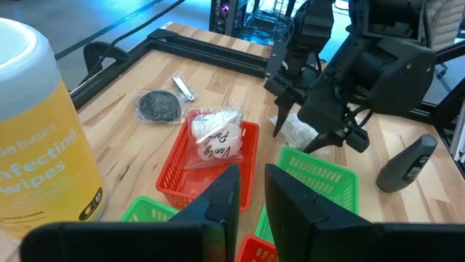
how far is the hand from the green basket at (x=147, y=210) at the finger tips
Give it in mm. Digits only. 204
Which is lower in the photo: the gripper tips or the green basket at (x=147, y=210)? the green basket at (x=147, y=210)
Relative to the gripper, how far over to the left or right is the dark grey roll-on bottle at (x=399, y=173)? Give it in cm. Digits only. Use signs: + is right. 24.2
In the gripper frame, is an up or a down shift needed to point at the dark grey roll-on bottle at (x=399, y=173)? down
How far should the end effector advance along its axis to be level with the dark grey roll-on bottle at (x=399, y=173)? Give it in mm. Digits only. 218
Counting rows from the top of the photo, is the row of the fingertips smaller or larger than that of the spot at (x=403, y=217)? smaller
